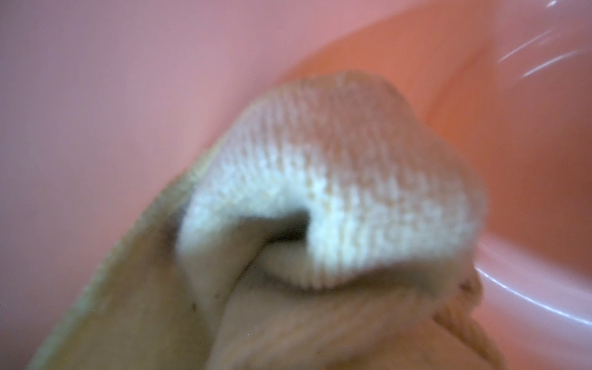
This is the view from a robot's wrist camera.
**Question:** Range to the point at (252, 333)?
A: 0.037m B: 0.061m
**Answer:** B: 0.061m

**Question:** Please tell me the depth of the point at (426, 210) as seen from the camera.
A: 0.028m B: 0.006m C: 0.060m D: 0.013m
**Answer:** C: 0.060m

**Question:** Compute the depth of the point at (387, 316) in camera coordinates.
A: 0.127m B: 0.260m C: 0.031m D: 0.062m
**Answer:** D: 0.062m

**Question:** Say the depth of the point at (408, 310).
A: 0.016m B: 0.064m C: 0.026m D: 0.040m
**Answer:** B: 0.064m

